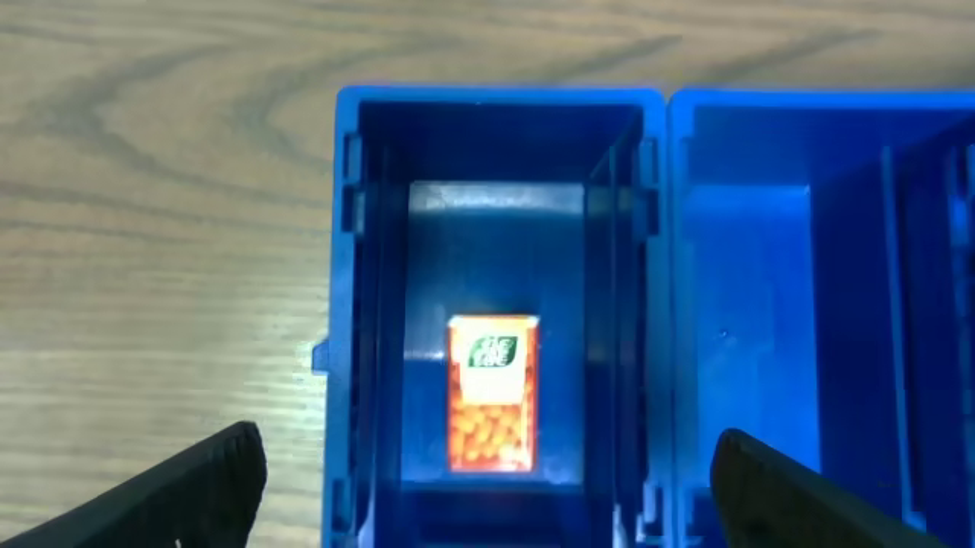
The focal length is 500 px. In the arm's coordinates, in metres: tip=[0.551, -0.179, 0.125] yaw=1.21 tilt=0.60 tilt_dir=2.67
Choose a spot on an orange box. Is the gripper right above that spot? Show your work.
Orange box: pixel (492, 341)
Spot straight below the gripper: (474, 397)
Gap right in the image: about 0.007 m
Gap up in the image: about 0.022 m
Image right, in the arm's axes = (cos(yaw), sin(yaw)) = (cos(1.21), sin(1.21)) = (0.353, 0.936)
Image up, in the arm's axes = (-sin(yaw), cos(yaw)) = (-0.936, 0.353)
Move = gap right * image right + gap up * image up = 0.007 * (0.353, 0.936) + 0.022 * (-0.936, 0.353) = (-0.018, 0.014) m
Target = tip + move = (0.551, -0.179) + (-0.018, 0.014) = (0.533, -0.165) m
Distance to move = sqrt((-0.018)^2 + 0.014^2) = 0.023 m
Lined up (within 0.02 m)? 0.023 >= 0.02, so no
